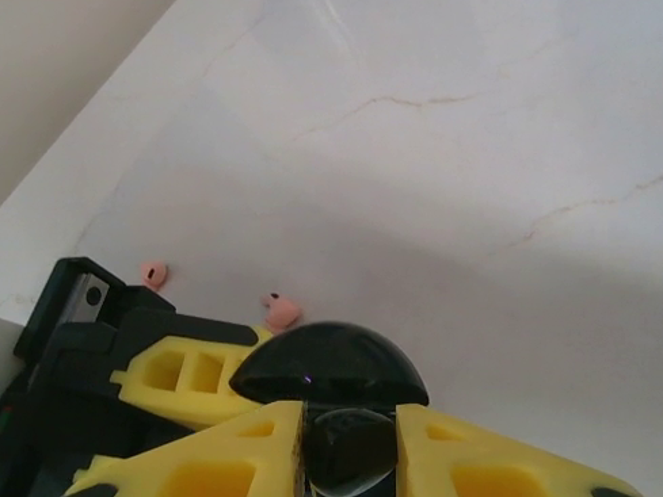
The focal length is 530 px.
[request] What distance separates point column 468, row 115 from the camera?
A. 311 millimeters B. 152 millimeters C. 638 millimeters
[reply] A. 311 millimeters
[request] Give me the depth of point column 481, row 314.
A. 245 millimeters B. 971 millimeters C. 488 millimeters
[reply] A. 245 millimeters
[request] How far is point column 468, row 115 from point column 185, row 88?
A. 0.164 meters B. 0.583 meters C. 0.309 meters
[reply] C. 0.309 meters
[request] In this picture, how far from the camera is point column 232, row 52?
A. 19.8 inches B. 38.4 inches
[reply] A. 19.8 inches
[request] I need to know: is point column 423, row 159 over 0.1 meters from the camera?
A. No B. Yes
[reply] B. Yes
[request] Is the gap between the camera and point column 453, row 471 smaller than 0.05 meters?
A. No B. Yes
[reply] A. No
